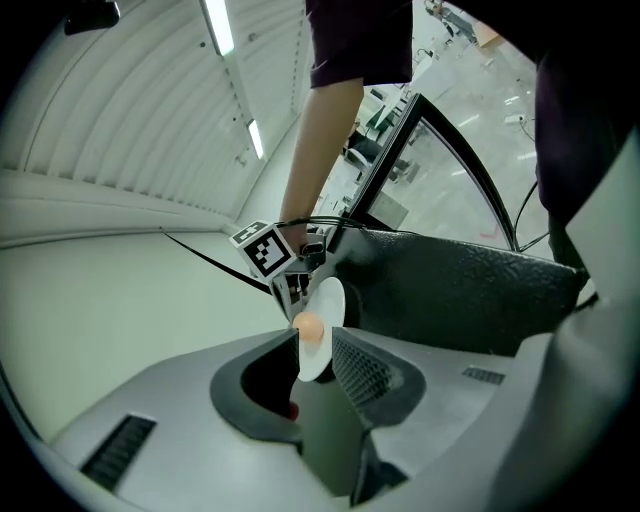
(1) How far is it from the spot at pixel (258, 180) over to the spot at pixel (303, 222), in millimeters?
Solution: 4668 mm
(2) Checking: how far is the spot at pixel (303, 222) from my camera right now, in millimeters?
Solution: 247 mm
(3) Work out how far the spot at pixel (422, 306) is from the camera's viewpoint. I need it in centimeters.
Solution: 10.5 cm
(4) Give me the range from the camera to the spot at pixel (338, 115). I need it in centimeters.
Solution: 16.7 cm
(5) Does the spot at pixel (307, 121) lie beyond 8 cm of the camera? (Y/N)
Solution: Y
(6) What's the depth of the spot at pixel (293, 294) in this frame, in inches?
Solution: 10.7 in
